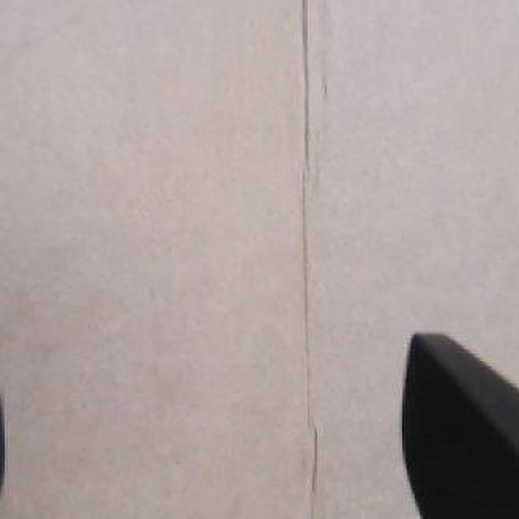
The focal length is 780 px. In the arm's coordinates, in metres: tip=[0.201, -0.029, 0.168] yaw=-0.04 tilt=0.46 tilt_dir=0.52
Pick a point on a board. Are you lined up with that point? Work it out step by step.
Board: pixel (141, 169)
Going straight down, the gripper lands at: (58, 268)
Error right in the picture ≈ 0.025 m
Error up in the picture ≈ 0.026 m
Picture right, in the arm's axes = (cos(yaw), sin(yaw)) = (cos(-0.04), sin(-0.04)) = (0.999, -0.040)
Picture up, in the arm's axes = (-sin(yaw), cos(yaw)) = (0.040, 0.999)
Move = error right × picture right + error up × picture up = 0.025 × (0.999, -0.040) + 0.026 × (0.040, 0.999) = (0.026, 0.025) m
Goal = tip + move = (0.201, -0.029) + (0.026, 0.025) = (0.227, -0.004) m
Length of the move = √(0.026² + 0.025²) = 0.036 m
Lined up (within 0.02 m)? 0.036 ≥ 0.02, so no
